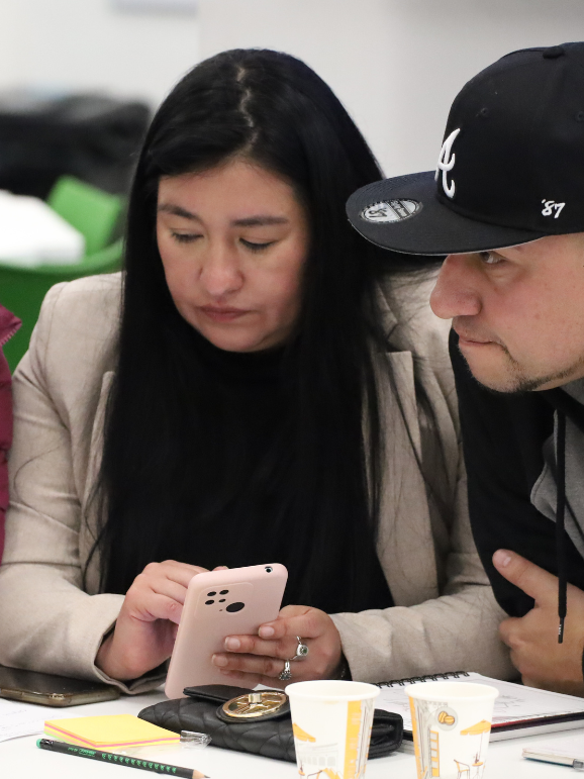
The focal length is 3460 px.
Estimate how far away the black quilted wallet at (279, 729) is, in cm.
242.6
